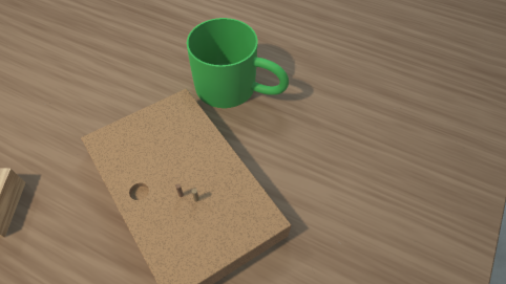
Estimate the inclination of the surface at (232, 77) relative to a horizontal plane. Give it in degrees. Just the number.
90
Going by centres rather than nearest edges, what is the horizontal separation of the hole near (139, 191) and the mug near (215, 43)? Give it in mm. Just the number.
178
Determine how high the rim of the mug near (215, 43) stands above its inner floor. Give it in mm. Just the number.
64
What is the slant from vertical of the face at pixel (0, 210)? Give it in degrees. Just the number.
1
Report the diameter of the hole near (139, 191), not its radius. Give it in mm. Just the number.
19
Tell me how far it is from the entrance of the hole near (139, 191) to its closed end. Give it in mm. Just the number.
7
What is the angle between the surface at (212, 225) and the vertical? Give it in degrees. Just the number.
90
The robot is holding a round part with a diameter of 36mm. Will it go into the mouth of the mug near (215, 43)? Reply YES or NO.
YES
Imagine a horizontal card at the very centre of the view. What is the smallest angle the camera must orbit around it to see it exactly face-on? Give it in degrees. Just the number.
35
